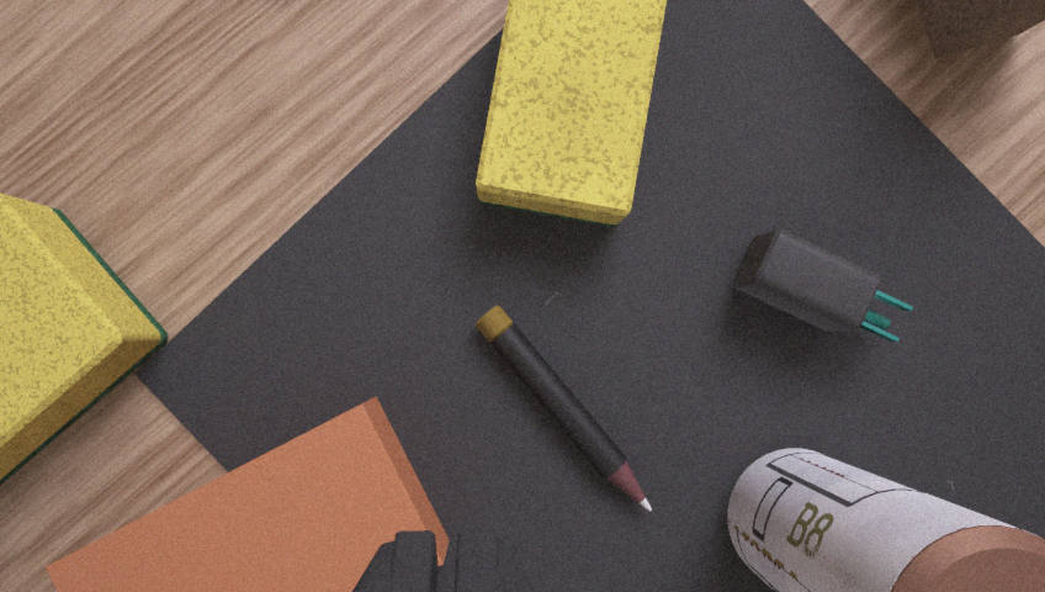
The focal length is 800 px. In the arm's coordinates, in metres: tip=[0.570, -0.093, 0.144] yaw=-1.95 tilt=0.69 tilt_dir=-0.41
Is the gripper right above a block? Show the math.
Block: pixel (271, 521)
Spot straight below the gripper: (480, 411)
Gap right in the image ≈ -0.072 m
Gap up in the image ≈ -0.033 m
Image right, in the arm's axes = (cos(yaw), sin(yaw)) = (cos(-1.95), sin(-1.95)) = (-0.370, -0.929)
Image up, in the arm's axes = (-sin(yaw), cos(yaw)) = (0.929, -0.370)
Move = gap right * image right + gap up * image up = -0.072 * (-0.370, -0.929) + (-0.033) * (0.929, -0.370) = (-0.004, 0.079) m
Goal = tip + move = (0.570, -0.093) + (-0.004, 0.079) = (0.566, -0.014) m
Distance to move = sqrt((-0.004)^2 + 0.079^2) = 0.079 m
Lined up (within 0.02 m)? 0.079 >= 0.02, so no
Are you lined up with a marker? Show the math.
Marker: pixel (560, 402)
Spot straight below the gripper: (480, 411)
Gap right in the image ≈ 0.030 m
Gap up in the image ≈ 0.005 m
Image right, in the arm's axes = (cos(yaw), sin(yaw)) = (cos(-1.95), sin(-1.95)) = (-0.370, -0.929)
Image up, in the arm's axes = (-sin(yaw), cos(yaw)) = (0.929, -0.370)
Move = gap right * image right + gap up * image up = 0.030 * (-0.370, -0.929) + 0.005 * (0.929, -0.370) = (-0.006, -0.030) m
Goal = tip + move = (0.570, -0.093) + (-0.006, -0.030) = (0.564, -0.123) m
Distance to move = sqrt((-0.006)^2 + (-0.030)^2) = 0.031 m
Lined up (within 0.02 m)? 0.031 >= 0.02, so no
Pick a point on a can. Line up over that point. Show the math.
Can: pixel (869, 533)
Spot straight below the gripper: (480, 411)
Gap right in the image ≈ 0.105 m
Gap up in the image ≈ -0.022 m
Image right, in the arm's axes = (cos(yaw), sin(yaw)) = (cos(-1.95), sin(-1.95)) = (-0.370, -0.929)
Image up, in the arm's axes = (-sin(yaw), cos(yaw)) = (0.929, -0.370)
Move = gap right * image right + gap up * image up = 0.105 * (-0.370, -0.929) + (-0.022) * (0.929, -0.370) = (-0.059, -0.089) m
Goal = tip + move = (0.570, -0.093) + (-0.059, -0.089) = (0.511, -0.182) m
Distance to move = sqrt((-0.059)^2 + (-0.089)^2) = 0.107 m
Lined up before moving (within 0.02 m)? 0.107 >= 0.02, so no
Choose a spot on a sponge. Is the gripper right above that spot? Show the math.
Sponge: pixel (569, 107)
Spot straight below the gripper: (480, 411)
Gap right in the image ≈ 0.034 m
Gap up in the image ≈ 0.112 m
Image right, in the arm's axes = (cos(yaw), sin(yaw)) = (cos(-1.95), sin(-1.95)) = (-0.370, -0.929)
Image up, in the arm's axes = (-sin(yaw), cos(yaw)) = (0.929, -0.370)
Move = gap right * image right + gap up * image up = 0.034 * (-0.370, -0.929) + 0.112 * (0.929, -0.370) = (0.091, -0.073) m
Goal = tip + move = (0.570, -0.093) + (0.091, -0.073) = (0.661, -0.166) m
Distance to move = sqrt(0.091^2 + (-0.073)^2) = 0.117 m
Lined up (within 0.02 m)? 0.117 >= 0.02, so no
